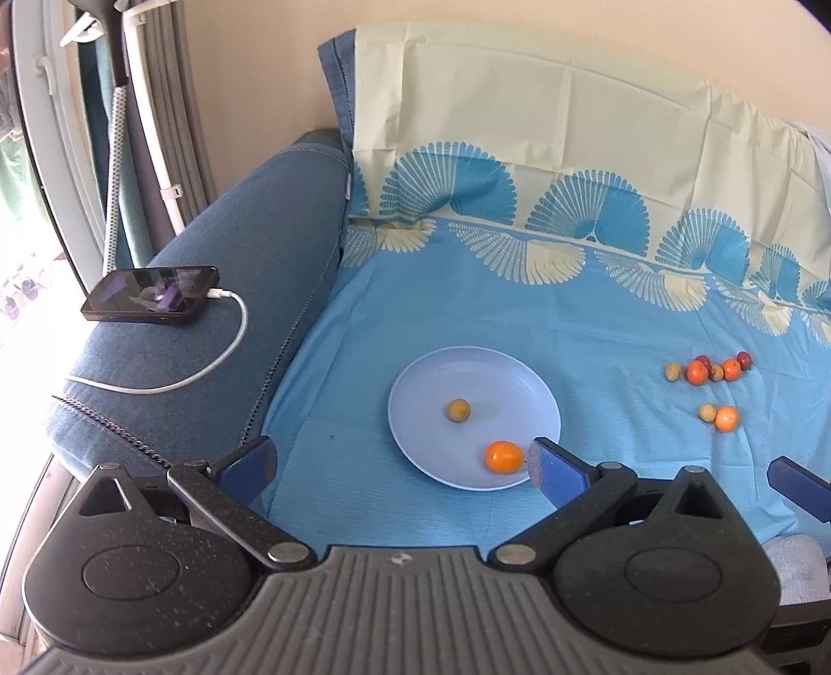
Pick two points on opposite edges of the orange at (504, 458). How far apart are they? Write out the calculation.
True size: about 3.4 cm
Endpoints: (503, 474), (506, 441)
Apparent size = sqrt((506 - 503)^2 + (474 - 441)^2) = 33 px
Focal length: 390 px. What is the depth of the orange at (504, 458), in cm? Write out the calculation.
Distance from the camera = focal length * true size / apparent size = 390 * 3.4 / 33 = 40.2 cm
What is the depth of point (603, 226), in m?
0.679
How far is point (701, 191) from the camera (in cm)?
58.6
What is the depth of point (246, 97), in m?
0.763
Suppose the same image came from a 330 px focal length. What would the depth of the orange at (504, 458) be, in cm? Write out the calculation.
Distance from the camera = focal length * true size / apparent size = 330 * 3.4 / 33 = 34.0 cm
